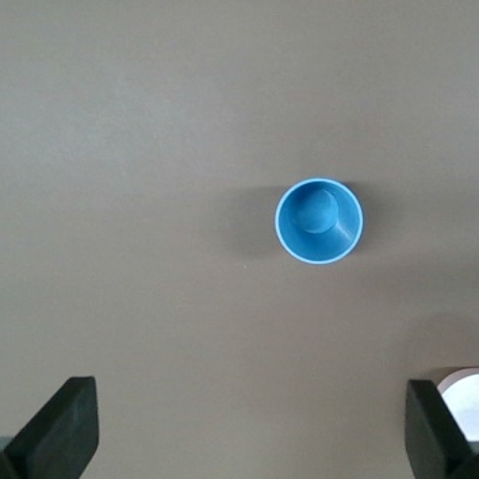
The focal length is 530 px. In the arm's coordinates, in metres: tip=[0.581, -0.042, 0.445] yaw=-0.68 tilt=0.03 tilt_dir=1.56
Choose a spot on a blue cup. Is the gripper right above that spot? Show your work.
Blue cup: at (321, 217)
Going straight down, the gripper lands at: (282, 240)
Gap right in the image ≈ 0.045 m
Gap up in the image ≈ 0.027 m
Image right, in the arm's axes = (cos(yaw), sin(yaw)) = (cos(-0.68), sin(-0.68)) = (0.778, -0.629)
Image up, in the arm's axes = (-sin(yaw), cos(yaw)) = (0.629, 0.778)
Move = gap right × image right + gap up × image up = 0.045 × (0.778, -0.629) + 0.027 × (0.629, 0.778) = (0.052, -0.007) m
Goal = tip + move = (0.581, -0.042) + (0.052, -0.007) = (0.633, -0.049) m
Length of the move = √(0.052² + (-0.007)²) = 0.052 m
Lined up (within 0.02 m)? 0.052 ≥ 0.02, so no
